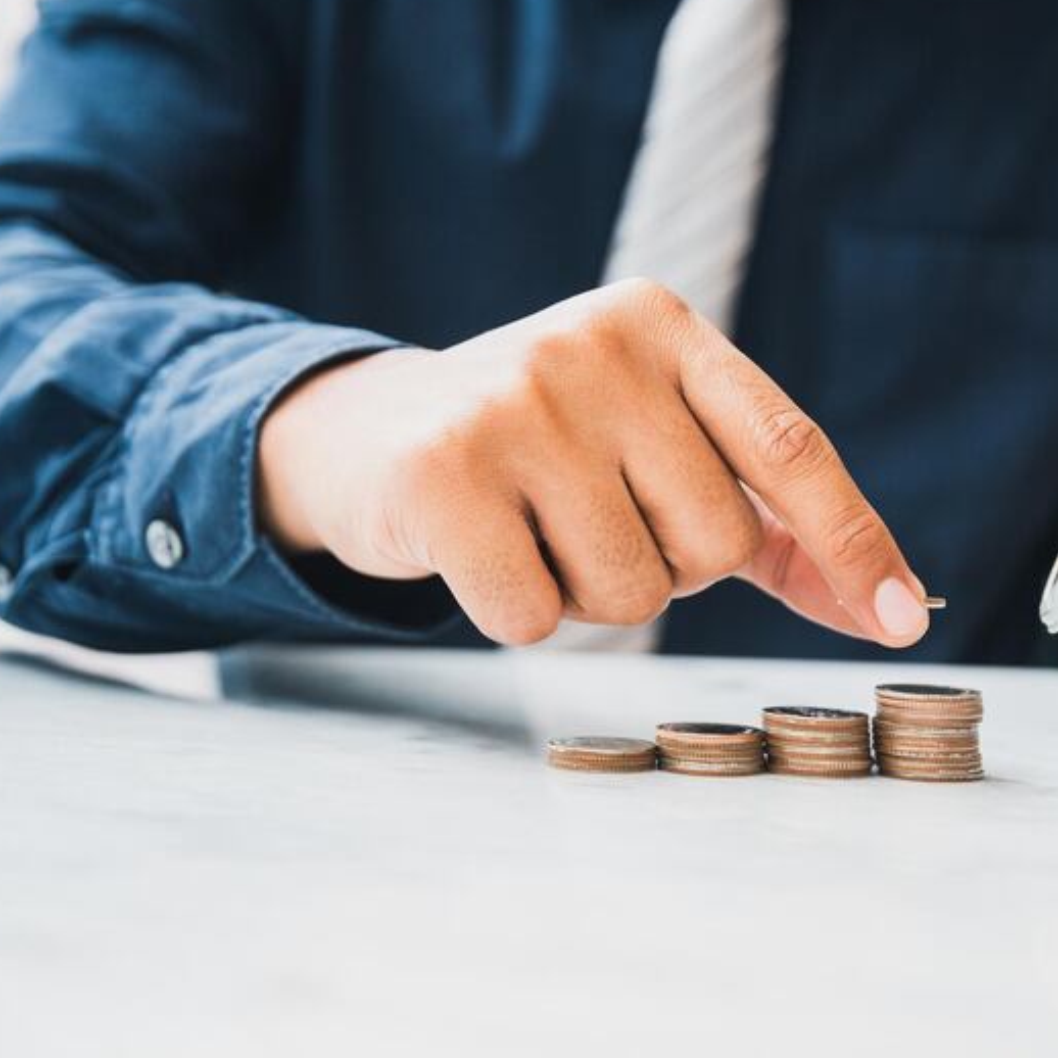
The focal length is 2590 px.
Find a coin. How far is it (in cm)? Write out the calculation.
Position in the image: (601, 754)
Endpoints: (548, 752), (654, 756)
Size in pixels = √((654 - 548)² + (756 - 752)²) = 106 px
True size ≈ 2.4 cm
Distance from the camera = focal length × true size / size in pixels = 2590 × 2.4 / 106 = 58.6 cm
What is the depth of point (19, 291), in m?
0.777
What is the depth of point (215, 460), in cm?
69.0
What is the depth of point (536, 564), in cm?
61.2
